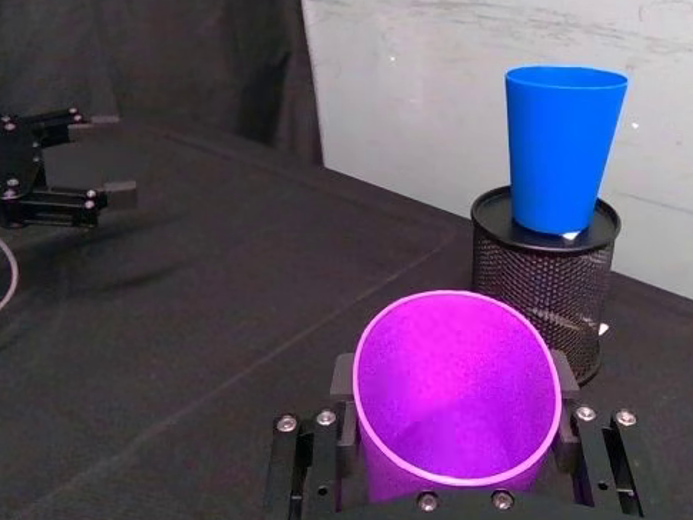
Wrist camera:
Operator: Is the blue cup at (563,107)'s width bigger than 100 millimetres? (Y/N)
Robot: N.
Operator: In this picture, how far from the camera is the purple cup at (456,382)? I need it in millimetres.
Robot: 170 millimetres.
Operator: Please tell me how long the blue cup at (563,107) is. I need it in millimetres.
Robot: 95 millimetres.
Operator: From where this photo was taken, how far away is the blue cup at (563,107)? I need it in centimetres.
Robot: 27.1 centimetres.
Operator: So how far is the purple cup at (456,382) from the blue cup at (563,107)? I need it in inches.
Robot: 6.0 inches.
